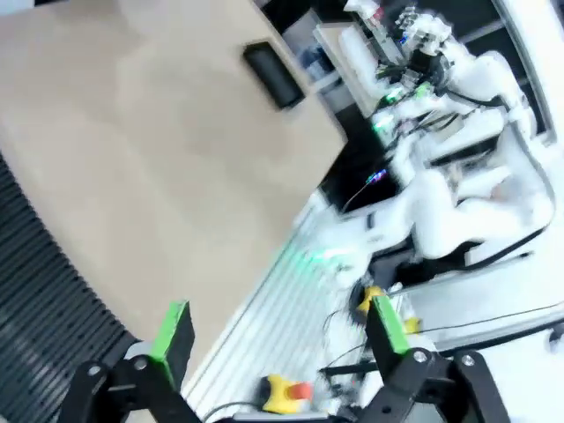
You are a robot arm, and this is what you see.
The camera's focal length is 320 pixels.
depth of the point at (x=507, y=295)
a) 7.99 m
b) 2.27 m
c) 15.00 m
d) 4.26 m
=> b
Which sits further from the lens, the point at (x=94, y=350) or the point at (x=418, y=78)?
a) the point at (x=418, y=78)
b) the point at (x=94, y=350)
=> a
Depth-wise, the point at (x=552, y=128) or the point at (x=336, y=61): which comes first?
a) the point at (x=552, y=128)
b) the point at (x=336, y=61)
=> b
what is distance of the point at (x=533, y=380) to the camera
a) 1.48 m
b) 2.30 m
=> a
